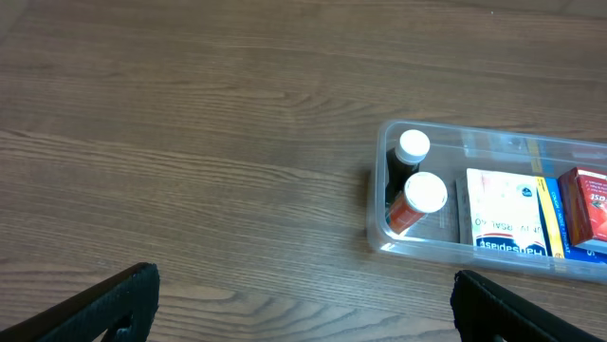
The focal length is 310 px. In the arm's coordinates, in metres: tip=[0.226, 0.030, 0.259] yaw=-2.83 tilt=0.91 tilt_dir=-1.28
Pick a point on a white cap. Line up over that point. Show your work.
White cap: pixel (424, 185)
Going straight down, the gripper lands at: (294, 309)
Offset right in the picture ≈ 0.102 m
Offset up in the picture ≈ 0.089 m
Picture right, in the arm's axes = (cos(yaw), sin(yaw)) = (cos(-2.83), sin(-2.83)) = (-0.952, -0.307)
Picture up, in the arm's axes = (-sin(yaw), cos(yaw)) = (0.307, -0.952)
Move = offset right × picture right + offset up × picture up = 0.102 × (-0.952, -0.307) + 0.089 × (0.307, -0.952) = (-0.070, -0.116) m
Target = tip + move = (0.226, 0.030) + (-0.070, -0.116) = (0.156, -0.086) m
Distance to move = √((-0.070)² + (-0.116)²) = 0.135 m
Lined up already (within 0.02 m)? 0.135 ≥ 0.02, so no
